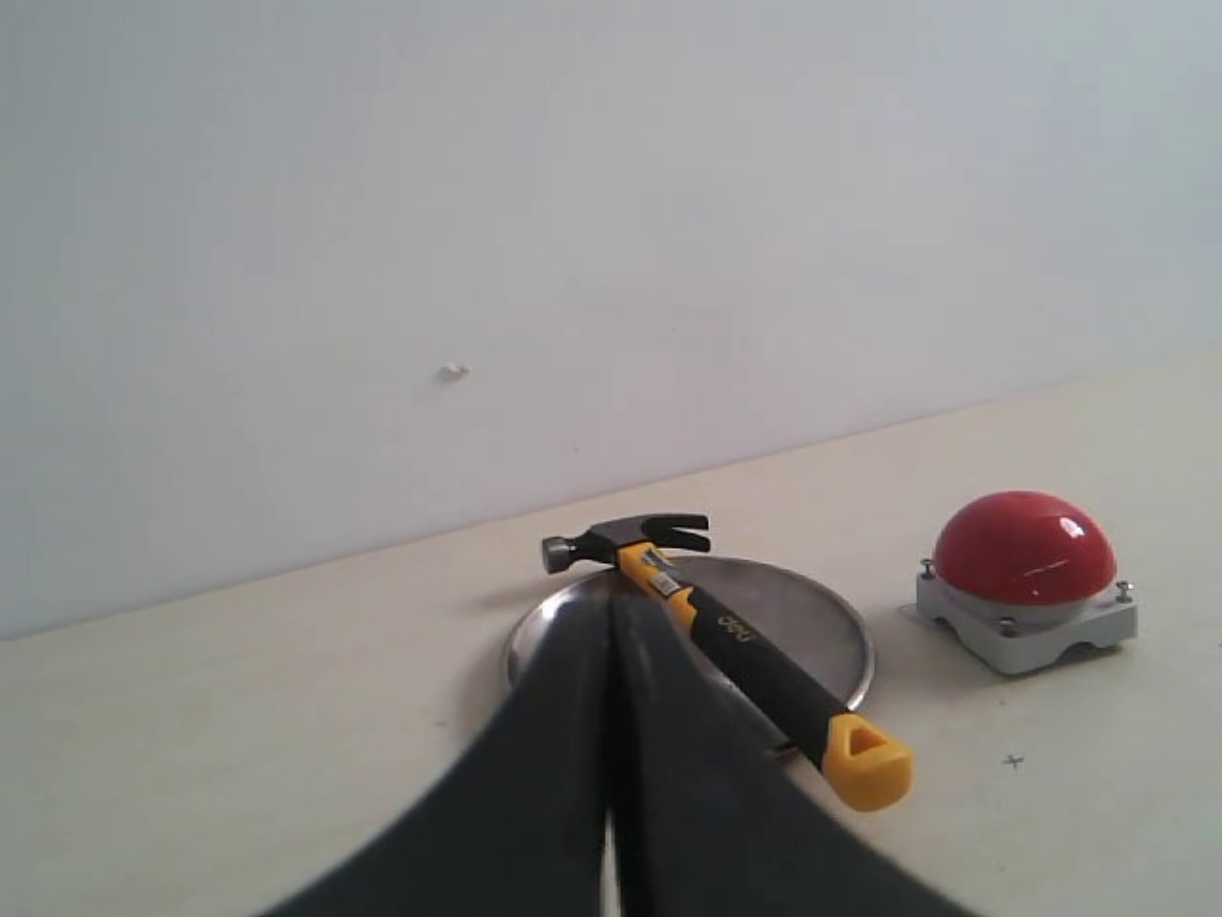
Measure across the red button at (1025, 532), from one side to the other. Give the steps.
Real size ≈ 6.3 cm
Edges: (1025, 491), (1025, 604)
Size in the image = 604 - 491 = 113 px
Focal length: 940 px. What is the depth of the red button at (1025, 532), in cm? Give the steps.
Distance from the camera = focal length * real size / size in the image = 940 * 6.3 / 113 = 52.4 cm
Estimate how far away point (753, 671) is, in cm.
39.3
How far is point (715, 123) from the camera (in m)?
0.697
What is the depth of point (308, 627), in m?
0.607
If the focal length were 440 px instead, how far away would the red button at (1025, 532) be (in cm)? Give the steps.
Distance from the camera = focal length * real size / size in the image = 440 * 6.3 / 113 = 24.5 cm
